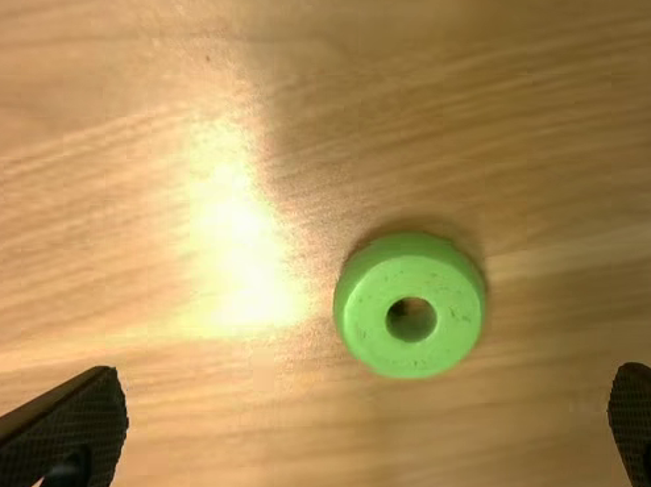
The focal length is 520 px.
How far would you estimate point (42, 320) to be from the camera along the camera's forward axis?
0.675 feet

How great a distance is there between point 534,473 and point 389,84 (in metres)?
0.176

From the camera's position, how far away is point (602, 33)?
6.11 inches

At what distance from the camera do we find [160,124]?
0.175 m

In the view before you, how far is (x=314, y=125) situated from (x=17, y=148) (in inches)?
4.01

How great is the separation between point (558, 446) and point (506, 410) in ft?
0.101

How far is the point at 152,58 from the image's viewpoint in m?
0.167

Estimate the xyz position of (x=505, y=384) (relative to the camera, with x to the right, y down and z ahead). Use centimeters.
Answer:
(7.2, 5.7, 20.5)

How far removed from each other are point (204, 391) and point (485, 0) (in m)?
0.178

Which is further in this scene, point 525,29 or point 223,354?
point 223,354

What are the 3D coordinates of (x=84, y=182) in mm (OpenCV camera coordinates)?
(-83, -22, 184)

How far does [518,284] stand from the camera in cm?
18.9

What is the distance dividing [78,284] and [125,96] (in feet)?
0.243

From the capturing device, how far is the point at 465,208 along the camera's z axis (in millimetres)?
179

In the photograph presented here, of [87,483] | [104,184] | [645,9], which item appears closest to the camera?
[87,483]

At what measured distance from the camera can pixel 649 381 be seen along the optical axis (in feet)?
0.242

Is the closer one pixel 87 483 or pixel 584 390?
pixel 87 483

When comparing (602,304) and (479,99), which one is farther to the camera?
(602,304)

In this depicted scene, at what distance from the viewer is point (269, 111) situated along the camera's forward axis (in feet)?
0.562

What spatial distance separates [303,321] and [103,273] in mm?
76

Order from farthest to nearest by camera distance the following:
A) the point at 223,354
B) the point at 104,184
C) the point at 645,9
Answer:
the point at 223,354
the point at 104,184
the point at 645,9

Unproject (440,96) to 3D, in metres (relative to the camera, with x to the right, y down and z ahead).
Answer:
(0.038, -0.048, 0.166)

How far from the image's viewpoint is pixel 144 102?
0.567 ft
